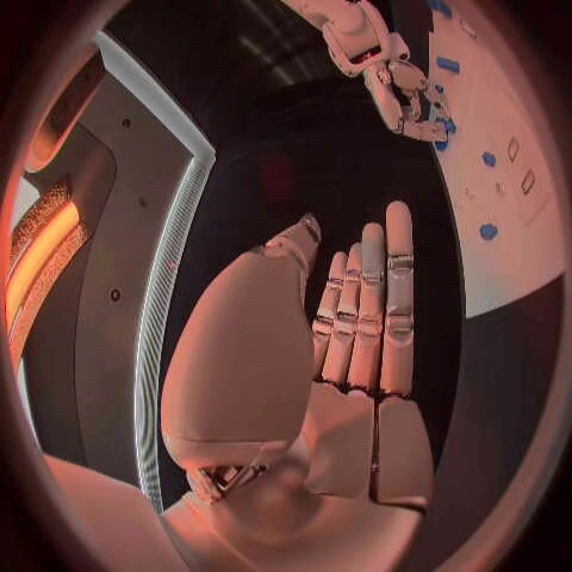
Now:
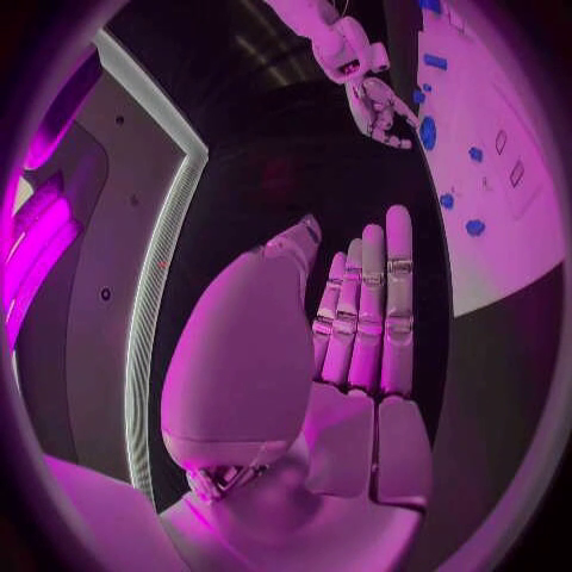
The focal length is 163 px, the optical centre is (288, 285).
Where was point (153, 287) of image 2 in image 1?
[162, 288]
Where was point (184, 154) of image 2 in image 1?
[191, 155]
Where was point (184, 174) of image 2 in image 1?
[191, 175]
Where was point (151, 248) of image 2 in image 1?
[160, 249]
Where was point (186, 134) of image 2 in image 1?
[193, 135]
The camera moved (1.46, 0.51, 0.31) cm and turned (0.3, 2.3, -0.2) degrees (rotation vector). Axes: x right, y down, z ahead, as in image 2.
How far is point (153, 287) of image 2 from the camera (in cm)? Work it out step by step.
In image 1: (162, 288)
Lens distortion: too large to triangulate
Depth by eye ≈ 82.6 cm
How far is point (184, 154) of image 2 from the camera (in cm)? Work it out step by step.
In image 1: (191, 155)
Lens distortion: too large to triangulate
Depth by eye ≈ 93.6 cm
